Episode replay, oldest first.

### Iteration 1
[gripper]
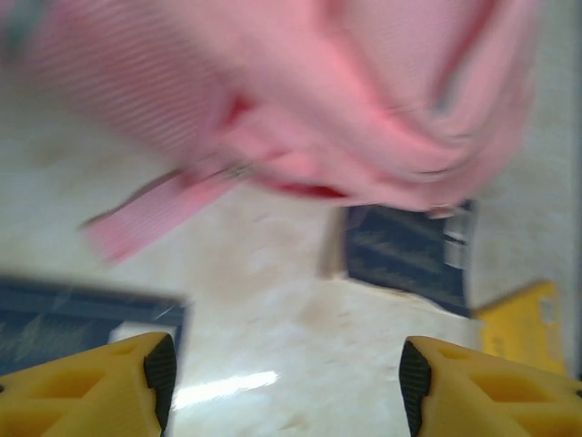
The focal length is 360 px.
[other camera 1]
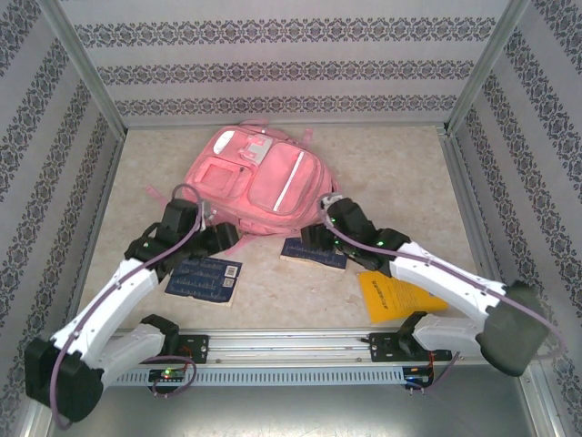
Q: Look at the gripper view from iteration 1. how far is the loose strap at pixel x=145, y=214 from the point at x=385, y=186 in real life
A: The vector from the point at x=385, y=186 to the loose strap at pixel x=145, y=214 has a length of 5.7 inches.

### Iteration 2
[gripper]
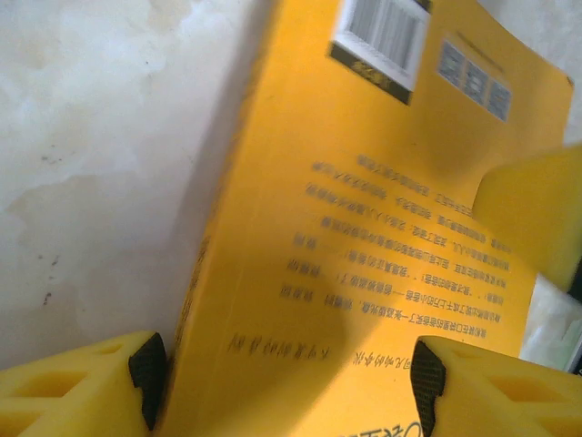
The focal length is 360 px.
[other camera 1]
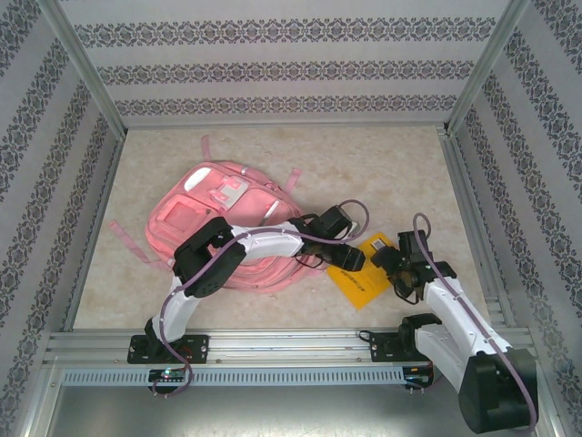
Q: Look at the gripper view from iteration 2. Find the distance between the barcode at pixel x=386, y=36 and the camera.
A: From where the picture was taken, the barcode at pixel x=386, y=36 is about 4.4 inches away.
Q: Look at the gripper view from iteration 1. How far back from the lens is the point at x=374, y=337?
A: From the lens, the point at x=374, y=337 is about 12.3 inches away.
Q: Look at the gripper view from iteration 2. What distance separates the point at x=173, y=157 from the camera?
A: The camera sees the point at x=173, y=157 at a depth of 3.7 inches.
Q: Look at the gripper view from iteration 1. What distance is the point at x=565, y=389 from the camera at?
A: The camera sees the point at x=565, y=389 at a depth of 2.5 inches.
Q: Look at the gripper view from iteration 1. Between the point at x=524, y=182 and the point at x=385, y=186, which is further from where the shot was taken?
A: Seen from the camera, of the point at x=385, y=186 and the point at x=524, y=182 the further one is the point at x=524, y=182.
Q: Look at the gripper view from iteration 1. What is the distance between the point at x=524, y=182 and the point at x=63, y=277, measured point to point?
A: The real-world distance between the point at x=524, y=182 and the point at x=63, y=277 is approximately 21.2 inches.
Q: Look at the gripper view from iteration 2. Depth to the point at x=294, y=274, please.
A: The distance from the camera to the point at x=294, y=274 is 3.9 inches.
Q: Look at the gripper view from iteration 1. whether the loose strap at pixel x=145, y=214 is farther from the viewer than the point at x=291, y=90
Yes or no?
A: Yes.
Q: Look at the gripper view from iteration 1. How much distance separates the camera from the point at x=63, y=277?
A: The picture puts the point at x=63, y=277 at a depth of 7.3 inches.
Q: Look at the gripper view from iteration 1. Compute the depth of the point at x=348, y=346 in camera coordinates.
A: Seen from the camera, the point at x=348, y=346 lies at a depth of 11.6 inches.
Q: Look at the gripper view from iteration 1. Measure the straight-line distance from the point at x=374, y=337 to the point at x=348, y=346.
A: The point at x=348, y=346 lies at a distance from the point at x=374, y=337 of about 1.2 inches.
